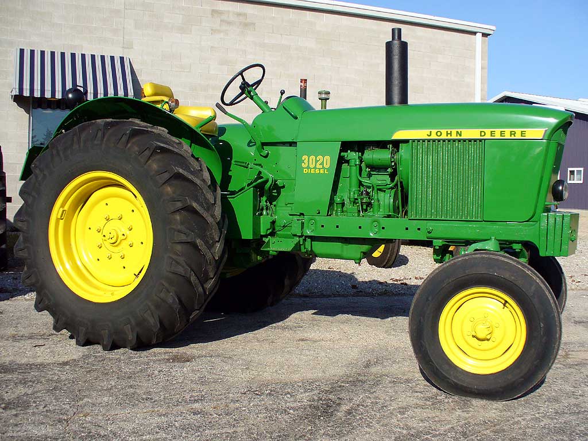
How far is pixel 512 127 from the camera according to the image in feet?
12.9

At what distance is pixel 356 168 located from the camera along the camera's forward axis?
14.7 ft

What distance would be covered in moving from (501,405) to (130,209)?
114 inches

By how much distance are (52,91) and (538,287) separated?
960 cm

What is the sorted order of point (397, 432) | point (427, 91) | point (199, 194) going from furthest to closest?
point (427, 91), point (199, 194), point (397, 432)

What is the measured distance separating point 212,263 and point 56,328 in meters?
1.35

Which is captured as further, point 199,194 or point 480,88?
point 480,88

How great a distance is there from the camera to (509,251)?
439 centimetres

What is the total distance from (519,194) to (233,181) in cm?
226

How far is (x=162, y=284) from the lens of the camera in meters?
3.92

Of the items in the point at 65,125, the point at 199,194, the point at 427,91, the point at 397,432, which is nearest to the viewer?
the point at 397,432

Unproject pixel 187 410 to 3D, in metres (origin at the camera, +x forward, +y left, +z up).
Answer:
(3.05, 0.56, -1.01)

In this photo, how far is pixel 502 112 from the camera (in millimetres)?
3977

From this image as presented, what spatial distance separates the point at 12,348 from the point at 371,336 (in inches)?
108

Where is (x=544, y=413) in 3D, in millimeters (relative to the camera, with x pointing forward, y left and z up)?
(3113, -1355, -1041)

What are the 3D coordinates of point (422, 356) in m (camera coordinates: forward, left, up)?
(3.46, -0.77, -0.82)

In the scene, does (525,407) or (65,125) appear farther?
(65,125)

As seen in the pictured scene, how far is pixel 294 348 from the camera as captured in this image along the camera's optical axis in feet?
14.2

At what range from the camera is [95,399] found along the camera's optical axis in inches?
126

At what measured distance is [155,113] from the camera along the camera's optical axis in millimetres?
4539

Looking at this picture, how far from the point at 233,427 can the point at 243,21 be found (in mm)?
11126

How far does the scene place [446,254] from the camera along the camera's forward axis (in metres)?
4.40
